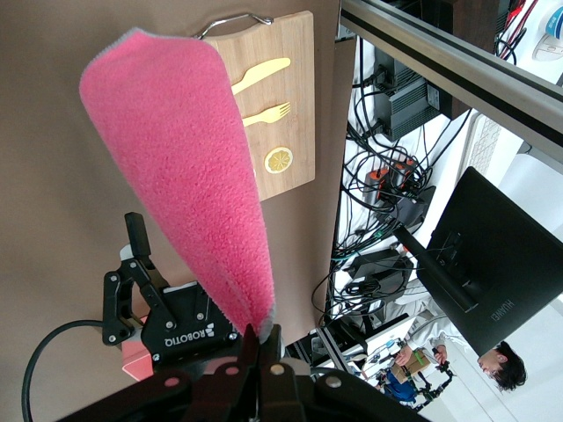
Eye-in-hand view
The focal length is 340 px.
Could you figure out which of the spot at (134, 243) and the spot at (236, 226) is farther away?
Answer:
spot at (134, 243)
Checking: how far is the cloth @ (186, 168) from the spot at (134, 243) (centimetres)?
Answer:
19.2
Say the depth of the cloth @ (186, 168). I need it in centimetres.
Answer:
16.6
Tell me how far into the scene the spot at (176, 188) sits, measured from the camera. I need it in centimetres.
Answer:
16.6
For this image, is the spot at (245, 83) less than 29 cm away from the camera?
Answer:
No.
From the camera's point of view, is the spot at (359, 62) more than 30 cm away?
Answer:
Yes.
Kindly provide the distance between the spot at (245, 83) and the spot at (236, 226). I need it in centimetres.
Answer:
39.4
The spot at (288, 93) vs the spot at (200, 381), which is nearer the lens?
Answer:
spot at (200, 381)
